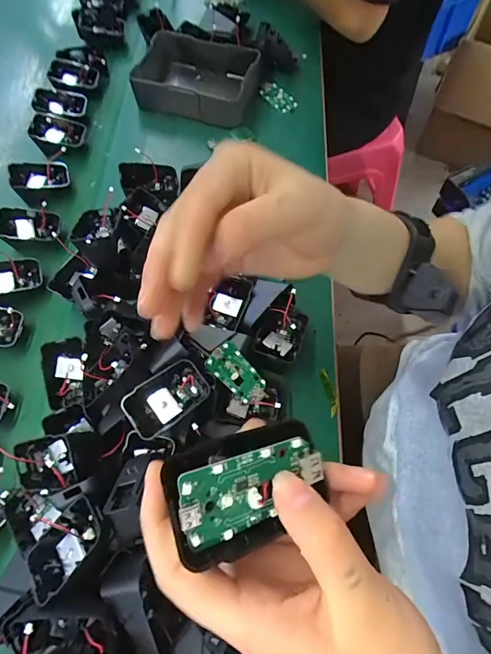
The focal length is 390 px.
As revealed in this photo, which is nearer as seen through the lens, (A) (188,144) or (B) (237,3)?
(A) (188,144)

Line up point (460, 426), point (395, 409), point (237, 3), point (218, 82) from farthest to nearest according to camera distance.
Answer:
1. point (237, 3)
2. point (218, 82)
3. point (395, 409)
4. point (460, 426)

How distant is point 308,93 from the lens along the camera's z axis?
1.871 feet

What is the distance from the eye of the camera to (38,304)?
453 millimetres

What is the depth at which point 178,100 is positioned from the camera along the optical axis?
1.797ft

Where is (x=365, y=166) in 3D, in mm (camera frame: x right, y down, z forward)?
(276, -368, 902)

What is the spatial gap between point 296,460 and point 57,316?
376 millimetres

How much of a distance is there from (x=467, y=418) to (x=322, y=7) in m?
0.648

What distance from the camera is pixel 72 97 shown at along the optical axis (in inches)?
22.81

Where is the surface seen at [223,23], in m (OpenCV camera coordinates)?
(-0.034, -0.471, 0.609)

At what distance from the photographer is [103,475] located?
1.140ft

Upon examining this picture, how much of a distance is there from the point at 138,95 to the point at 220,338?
1.360 ft

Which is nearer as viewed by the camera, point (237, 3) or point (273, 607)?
point (273, 607)

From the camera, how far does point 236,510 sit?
16.0 cm

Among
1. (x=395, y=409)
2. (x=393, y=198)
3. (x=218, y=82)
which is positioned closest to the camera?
(x=395, y=409)

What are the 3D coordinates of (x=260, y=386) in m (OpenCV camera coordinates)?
(0.014, 0.058, 0.377)

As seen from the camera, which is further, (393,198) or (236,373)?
(393,198)

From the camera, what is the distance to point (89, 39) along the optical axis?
2.196 feet

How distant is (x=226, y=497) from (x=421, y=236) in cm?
22.8

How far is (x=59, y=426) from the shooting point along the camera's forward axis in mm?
364

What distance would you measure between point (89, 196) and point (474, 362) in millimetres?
502

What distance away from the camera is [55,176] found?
1.704 ft

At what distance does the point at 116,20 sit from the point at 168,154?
315 mm
